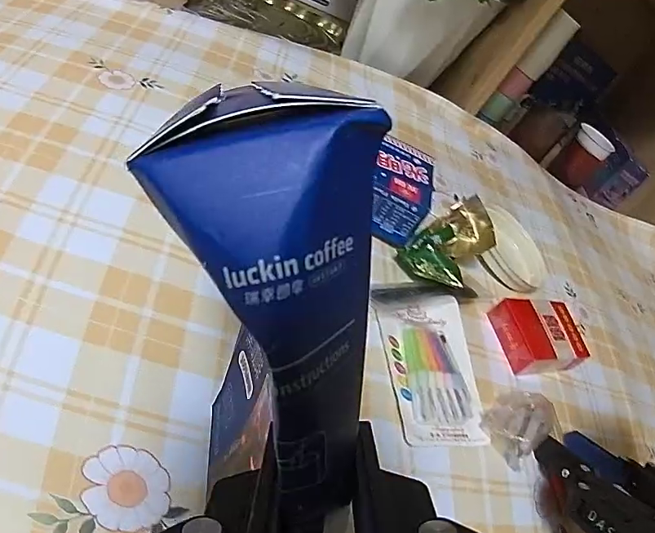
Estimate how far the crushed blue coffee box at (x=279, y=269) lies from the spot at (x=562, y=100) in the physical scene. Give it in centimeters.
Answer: 98.0
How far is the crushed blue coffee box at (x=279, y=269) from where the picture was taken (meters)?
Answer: 0.063
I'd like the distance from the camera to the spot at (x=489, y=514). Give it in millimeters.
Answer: 259
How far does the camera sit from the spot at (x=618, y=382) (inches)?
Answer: 16.6
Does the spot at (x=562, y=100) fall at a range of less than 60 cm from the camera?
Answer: No.
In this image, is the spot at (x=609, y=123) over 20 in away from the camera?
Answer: Yes.
